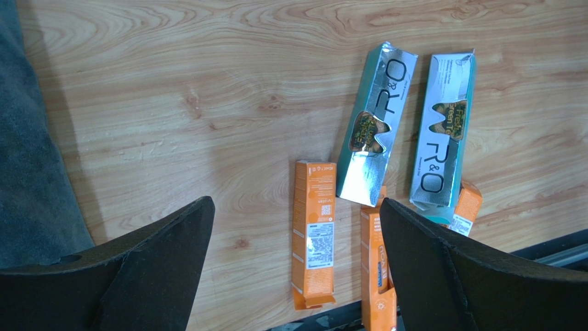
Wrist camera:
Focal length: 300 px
### Which direction in the image, down or up, should the silver-white box at <376, 131> be moved toward the orange box at <314, 231>?
Down.

### gripper too close to the silver-white box at <376, 131>. which way should it move sideways, left or right?
Left.

### Hey, can you tell whether the orange box at <314, 231> is left or right of the gripper in this picture?
Right.

